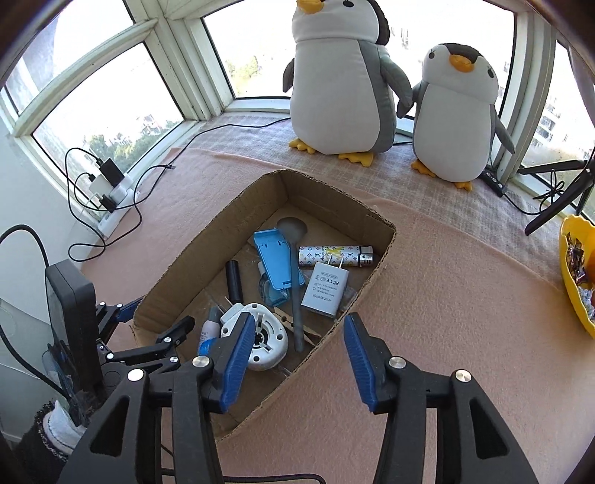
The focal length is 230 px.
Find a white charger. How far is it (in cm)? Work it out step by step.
Location: (325, 289)
Endpoints: (317, 312), (333, 266)
Size in pixels = sqrt((333 - 317)^2 + (312 - 266)^2) = 49 px
Physical size: about 4.7 cm
Depth = focal length * physical size / size in pixels = 230 * 4.7 / 49 = 22.1 cm
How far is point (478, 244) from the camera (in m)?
0.230
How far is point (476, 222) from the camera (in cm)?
24.7
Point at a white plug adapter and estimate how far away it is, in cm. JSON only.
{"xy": [260, 339], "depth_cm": 19.4}
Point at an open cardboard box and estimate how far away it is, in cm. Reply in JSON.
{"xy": [372, 276], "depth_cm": 17.7}
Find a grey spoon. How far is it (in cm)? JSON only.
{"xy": [294, 227], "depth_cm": 27.0}
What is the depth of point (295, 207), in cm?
30.2
